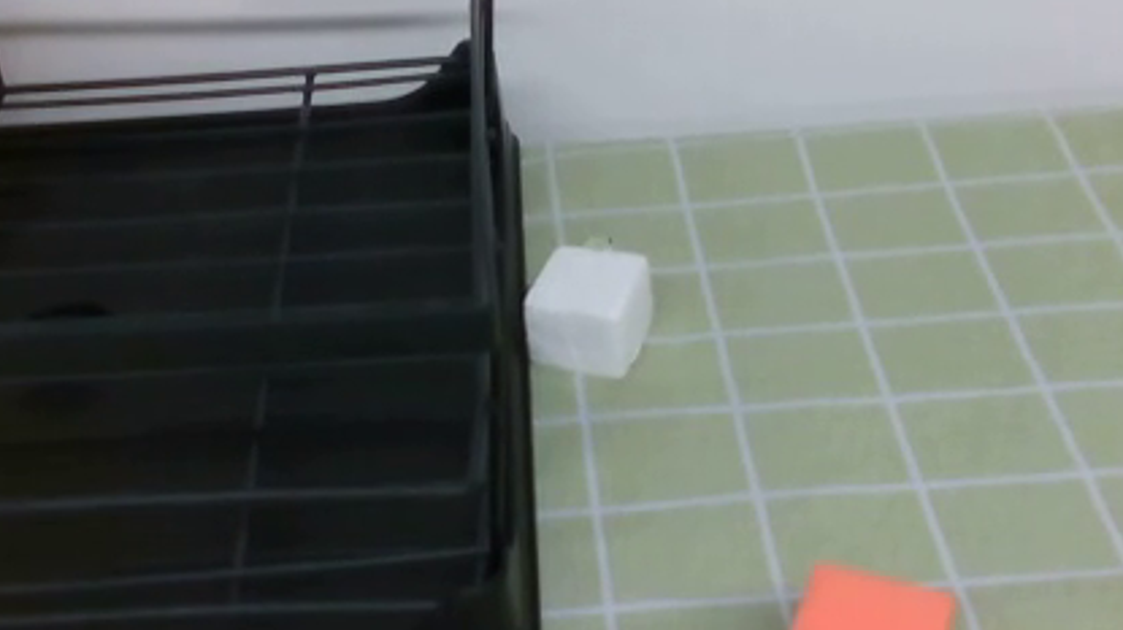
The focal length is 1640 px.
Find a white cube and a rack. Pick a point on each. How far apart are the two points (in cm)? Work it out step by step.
White cube: at (585, 306), depth ≈ 51.6 cm
Rack: at (177, 447), depth ≈ 48.8 cm
Gap across the image ≈ 13.0 cm
Depth gap = 51.6 − 48.8 = 2.8 cm
Total distance = √(gap across the image² + depth gap²) = √(13.0² + 2.8²) = 13.3 cm
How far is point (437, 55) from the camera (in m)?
0.650
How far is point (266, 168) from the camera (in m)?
0.585
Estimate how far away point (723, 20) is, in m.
0.641
